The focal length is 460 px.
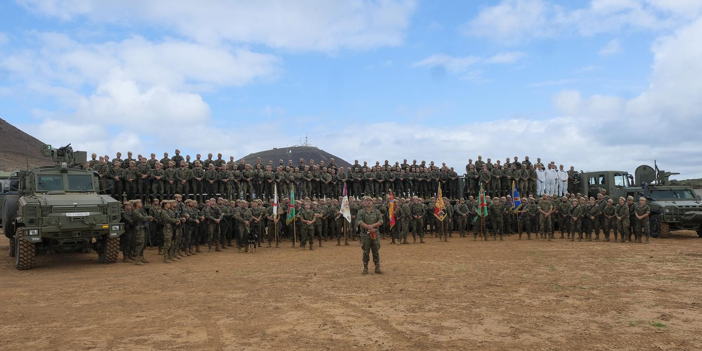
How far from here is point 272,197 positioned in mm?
20645

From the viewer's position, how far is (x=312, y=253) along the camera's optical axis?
51.4 ft

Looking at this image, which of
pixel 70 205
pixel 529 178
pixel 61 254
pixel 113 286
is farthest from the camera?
pixel 529 178

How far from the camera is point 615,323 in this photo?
6.46 m

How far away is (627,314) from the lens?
690 cm

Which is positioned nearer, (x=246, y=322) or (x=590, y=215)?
(x=246, y=322)

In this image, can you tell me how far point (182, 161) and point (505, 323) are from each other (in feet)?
48.6

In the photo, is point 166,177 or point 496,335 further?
point 166,177

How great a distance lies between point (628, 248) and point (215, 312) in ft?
46.2

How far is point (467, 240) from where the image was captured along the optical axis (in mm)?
19995

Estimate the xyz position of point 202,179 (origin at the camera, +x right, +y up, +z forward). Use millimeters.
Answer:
(-6042, -159, 18695)

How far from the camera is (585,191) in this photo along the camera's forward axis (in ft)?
82.8

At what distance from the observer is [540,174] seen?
940 inches

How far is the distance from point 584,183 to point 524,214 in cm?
721

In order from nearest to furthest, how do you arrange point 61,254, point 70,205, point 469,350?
point 469,350 < point 70,205 < point 61,254

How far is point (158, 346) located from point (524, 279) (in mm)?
7462

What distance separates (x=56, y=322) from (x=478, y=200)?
16960 millimetres

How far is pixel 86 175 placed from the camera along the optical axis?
551 inches

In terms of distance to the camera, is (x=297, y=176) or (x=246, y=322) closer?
(x=246, y=322)

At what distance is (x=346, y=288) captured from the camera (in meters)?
9.32

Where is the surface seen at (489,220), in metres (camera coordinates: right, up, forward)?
(6.42, -2.10, 21.35)

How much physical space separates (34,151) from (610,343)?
201ft

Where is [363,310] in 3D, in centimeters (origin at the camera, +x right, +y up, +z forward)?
(20, -218, 743)
